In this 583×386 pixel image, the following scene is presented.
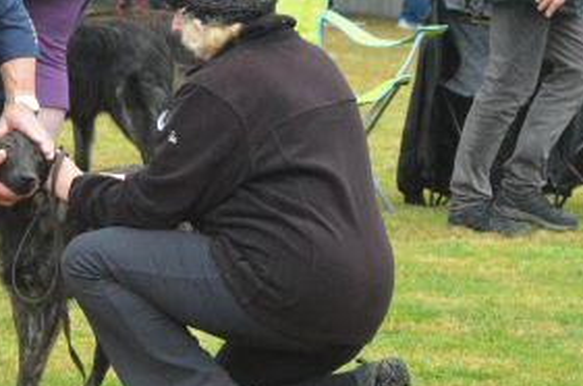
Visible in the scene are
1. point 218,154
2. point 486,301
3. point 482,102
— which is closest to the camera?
point 218,154

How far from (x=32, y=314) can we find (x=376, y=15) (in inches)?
884

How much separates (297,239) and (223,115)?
315mm

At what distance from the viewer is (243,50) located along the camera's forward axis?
10.0 m

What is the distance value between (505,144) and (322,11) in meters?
0.98

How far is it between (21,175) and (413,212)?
25.4ft

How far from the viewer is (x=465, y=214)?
17.0m

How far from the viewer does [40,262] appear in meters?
10.7

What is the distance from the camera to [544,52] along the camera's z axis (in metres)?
16.8

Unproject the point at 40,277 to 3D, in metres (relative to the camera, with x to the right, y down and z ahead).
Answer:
(-0.59, 0.20, 10.71)

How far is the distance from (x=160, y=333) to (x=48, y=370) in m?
1.97

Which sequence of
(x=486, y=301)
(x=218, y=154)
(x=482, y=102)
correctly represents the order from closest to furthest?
(x=218, y=154)
(x=486, y=301)
(x=482, y=102)

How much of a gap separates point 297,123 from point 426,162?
8.30m

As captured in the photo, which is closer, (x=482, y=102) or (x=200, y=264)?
(x=200, y=264)

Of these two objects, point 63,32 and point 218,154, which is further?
point 63,32

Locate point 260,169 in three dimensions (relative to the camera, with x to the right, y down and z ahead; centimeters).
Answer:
(-7, -5, 987)

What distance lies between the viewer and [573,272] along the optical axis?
15395 mm

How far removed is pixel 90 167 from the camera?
16.2m

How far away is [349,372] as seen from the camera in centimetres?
1029

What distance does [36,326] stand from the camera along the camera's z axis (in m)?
10.8

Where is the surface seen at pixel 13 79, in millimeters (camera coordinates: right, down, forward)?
(-633, -257, 10420)

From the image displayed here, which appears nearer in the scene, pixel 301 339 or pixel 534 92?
pixel 301 339

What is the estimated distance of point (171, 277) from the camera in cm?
1004
